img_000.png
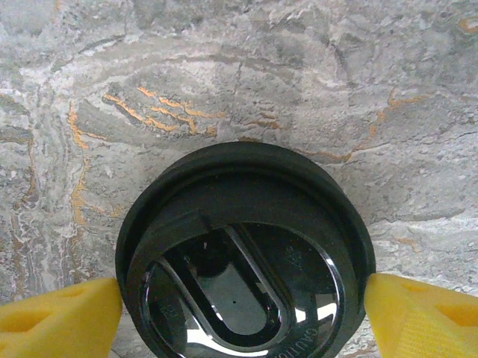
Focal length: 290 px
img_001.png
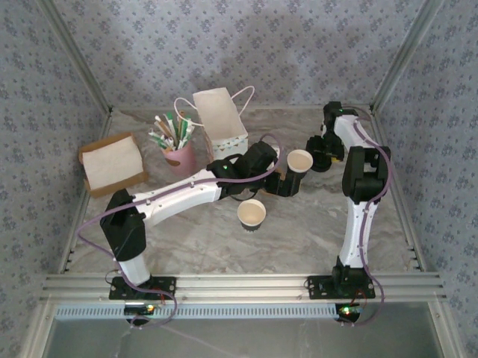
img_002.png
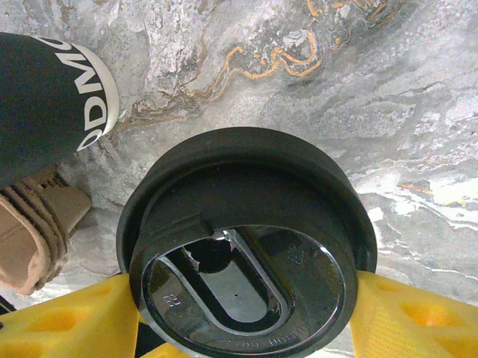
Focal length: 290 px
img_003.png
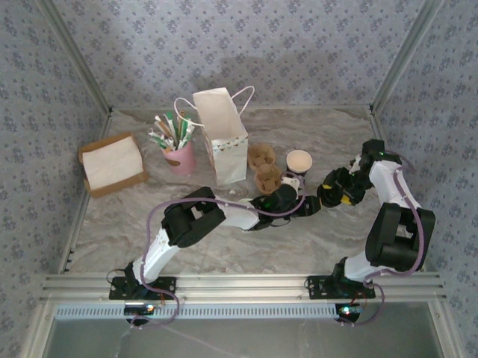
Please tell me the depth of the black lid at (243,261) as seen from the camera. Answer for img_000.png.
8.1 cm
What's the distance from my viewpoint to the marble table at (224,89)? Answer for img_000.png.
9.8 cm
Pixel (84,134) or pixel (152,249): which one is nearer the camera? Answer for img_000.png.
pixel (152,249)
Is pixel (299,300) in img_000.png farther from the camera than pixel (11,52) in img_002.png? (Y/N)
N
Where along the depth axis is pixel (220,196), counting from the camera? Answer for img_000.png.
7.9 cm
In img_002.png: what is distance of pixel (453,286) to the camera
15.4 cm
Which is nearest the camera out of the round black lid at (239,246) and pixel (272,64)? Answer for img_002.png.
the round black lid at (239,246)
